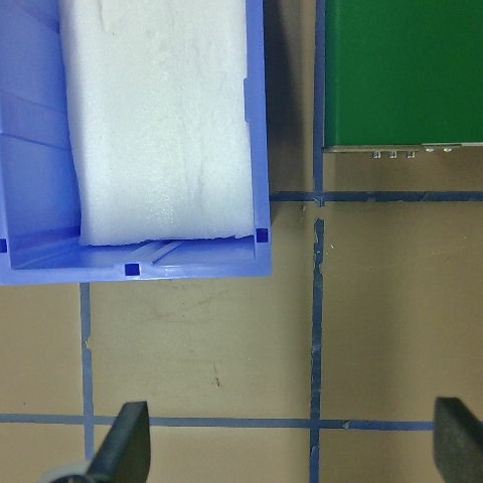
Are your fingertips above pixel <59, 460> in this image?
Yes.
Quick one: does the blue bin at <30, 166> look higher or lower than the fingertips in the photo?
The blue bin at <30, 166> is higher in the photo.
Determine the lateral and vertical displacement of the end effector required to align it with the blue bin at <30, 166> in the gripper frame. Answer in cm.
Move 18.8 centimetres to the left and 9.4 centimetres up.
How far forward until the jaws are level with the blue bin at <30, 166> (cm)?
It's 21.7 centimetres.
